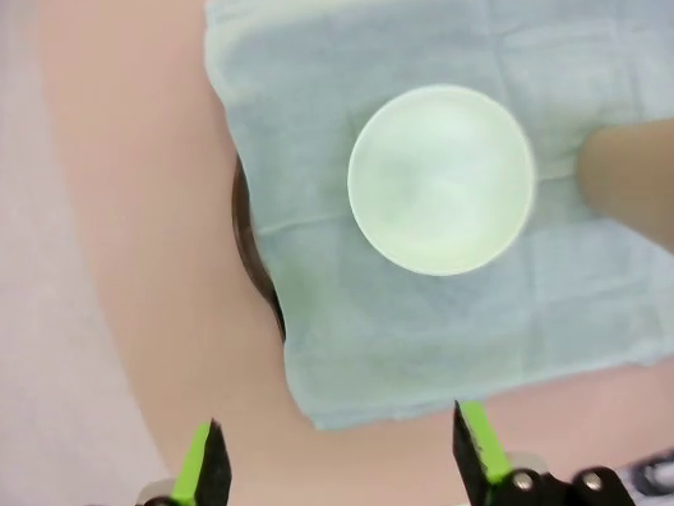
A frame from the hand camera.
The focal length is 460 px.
<question>Taking 500 millimetres as the threshold, is the mat at (x=465, y=311) beyond it from the camera?
a. Yes b. No</question>
<answer>b</answer>
<question>Taking 100 millimetres as the threshold, is the brown tumbler at (x=669, y=189) beyond it from the camera?
a. No b. Yes</question>
<answer>b</answer>
<question>Taking 300 millimetres as the threshold, is the spot at (x=587, y=423) beyond it from the camera?
a. No b. Yes</question>
<answer>b</answer>
